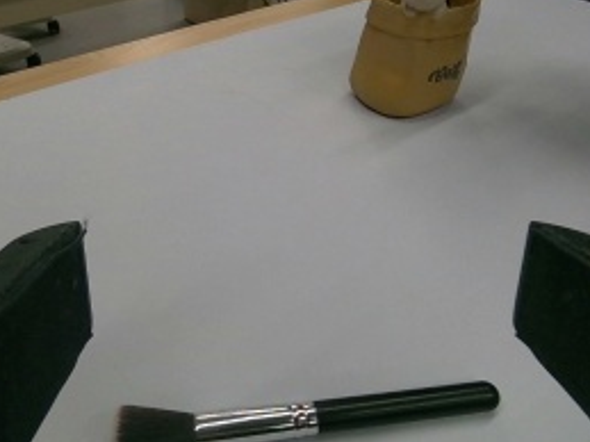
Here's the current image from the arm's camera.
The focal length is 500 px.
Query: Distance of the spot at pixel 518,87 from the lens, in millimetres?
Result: It's 418 mm away.
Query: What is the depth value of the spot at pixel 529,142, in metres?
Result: That's 0.356 m.
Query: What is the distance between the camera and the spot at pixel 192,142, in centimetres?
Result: Maybe 34.0 cm.
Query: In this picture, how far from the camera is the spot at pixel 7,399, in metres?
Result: 0.064 m or so.
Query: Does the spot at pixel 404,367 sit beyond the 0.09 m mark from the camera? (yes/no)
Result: Yes
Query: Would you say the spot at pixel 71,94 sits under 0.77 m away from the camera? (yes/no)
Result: Yes
